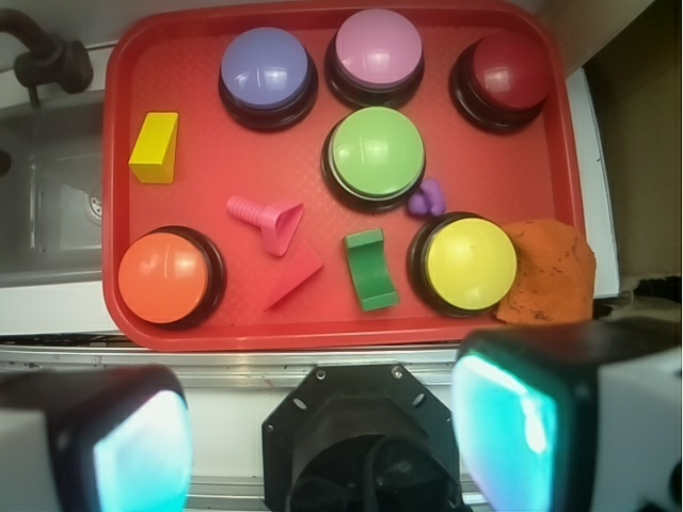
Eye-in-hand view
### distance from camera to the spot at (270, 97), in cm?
Approximately 27.7 cm

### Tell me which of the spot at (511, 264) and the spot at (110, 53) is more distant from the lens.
The spot at (110, 53)

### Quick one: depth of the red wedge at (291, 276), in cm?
Approximately 27.2 cm

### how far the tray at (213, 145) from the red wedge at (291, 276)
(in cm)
Approximately 13.7 cm

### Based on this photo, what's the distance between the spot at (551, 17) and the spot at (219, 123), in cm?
Approximately 33.0 cm

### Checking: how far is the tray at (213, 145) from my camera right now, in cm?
Approximately 30.4 cm

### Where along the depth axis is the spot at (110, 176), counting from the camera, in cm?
Approximately 28.4 cm

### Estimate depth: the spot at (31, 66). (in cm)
Approximately 27.5 cm

